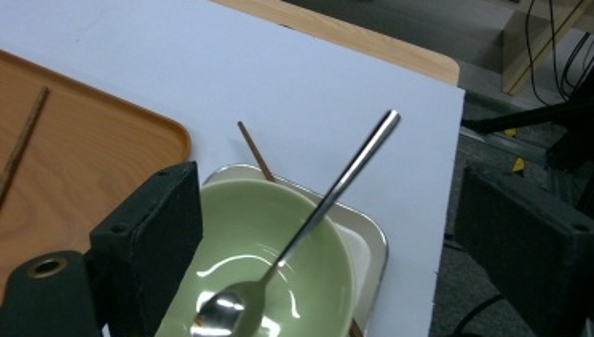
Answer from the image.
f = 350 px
Would you say the small metal tray located at (364, 243) or the bowl located at (233, 224) is farther from the camera?
the small metal tray
Given 200 cm, is the point at (534, 93) nearer the camera than that? Return a boolean.
true
So how far away from us is the point at (376, 106) in this picture?
about 37.6 cm
Calculate the distance from the point at (534, 93) to the small metal tray located at (364, 243).
about 154.3 cm
